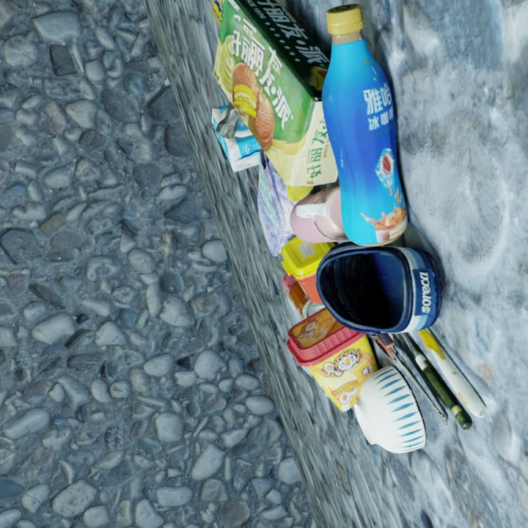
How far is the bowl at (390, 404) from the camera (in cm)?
90.7
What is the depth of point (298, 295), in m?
1.166
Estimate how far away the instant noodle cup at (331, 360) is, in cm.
99.2
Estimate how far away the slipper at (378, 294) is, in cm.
72.1
